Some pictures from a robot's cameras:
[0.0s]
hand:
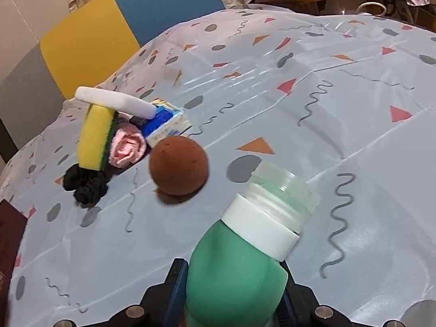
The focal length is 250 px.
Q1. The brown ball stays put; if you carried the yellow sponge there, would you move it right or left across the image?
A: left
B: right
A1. B

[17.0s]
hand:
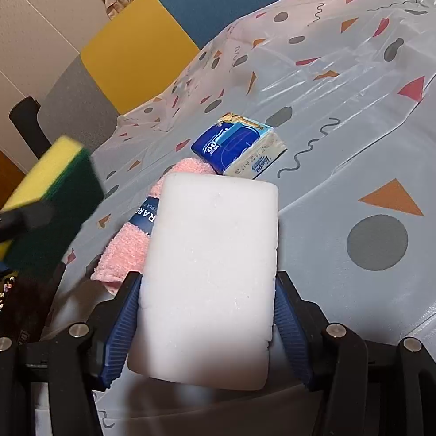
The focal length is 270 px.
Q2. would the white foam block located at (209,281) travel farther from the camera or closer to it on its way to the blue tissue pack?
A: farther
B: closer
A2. A

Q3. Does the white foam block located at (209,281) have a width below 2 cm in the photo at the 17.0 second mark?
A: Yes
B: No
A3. B

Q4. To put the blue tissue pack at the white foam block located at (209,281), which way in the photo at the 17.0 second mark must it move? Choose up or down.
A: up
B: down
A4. B

